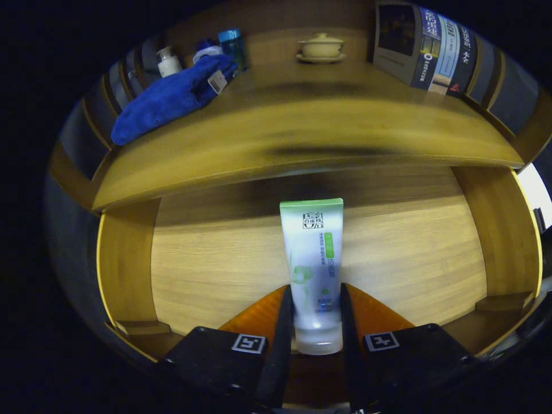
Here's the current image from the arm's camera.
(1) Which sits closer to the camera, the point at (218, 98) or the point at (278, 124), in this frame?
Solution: the point at (278, 124)
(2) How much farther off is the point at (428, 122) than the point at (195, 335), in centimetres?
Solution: 5.6 centimeters
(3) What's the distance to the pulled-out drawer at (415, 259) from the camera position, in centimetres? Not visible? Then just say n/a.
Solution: 16.6 centimeters
